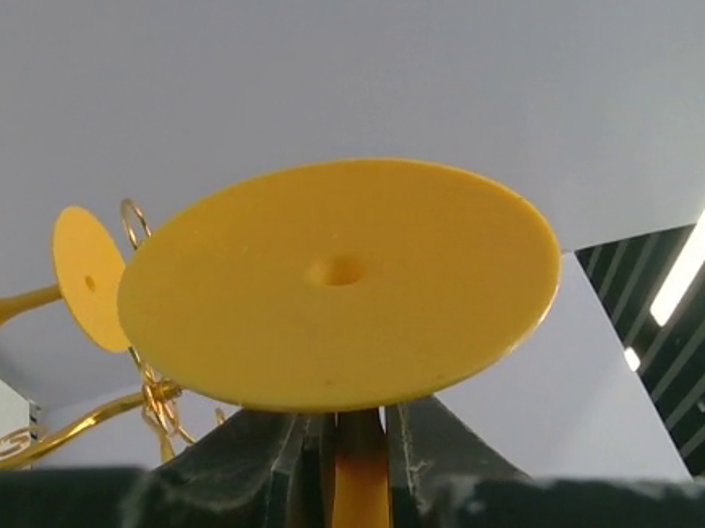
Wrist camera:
Would you say point (443, 217) lies more than 200mm from where the camera is?
a: No b: Yes
Answer: a
Find the depth of point (430, 383).
a: 260mm b: 147mm c: 459mm d: 83mm
Answer: d
How far into the scene is point (590, 381), counting from the camera?
a: 539mm b: 996mm c: 292mm
Answer: b
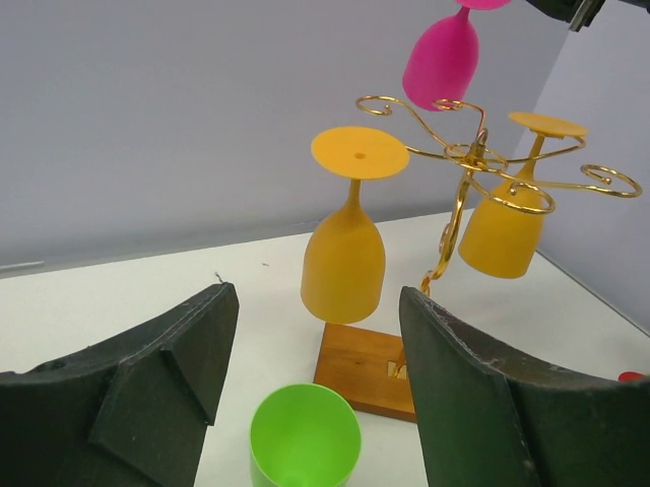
Would you say point (622, 273) lies more than 400mm from where the camera is?
a: No b: Yes
Answer: b
Find the depth of point (179, 352).
a: 94mm b: 59mm
Answer: a
How far into the scene is point (78, 425), counting from the camera?
a: 87mm b: 58mm
Answer: b
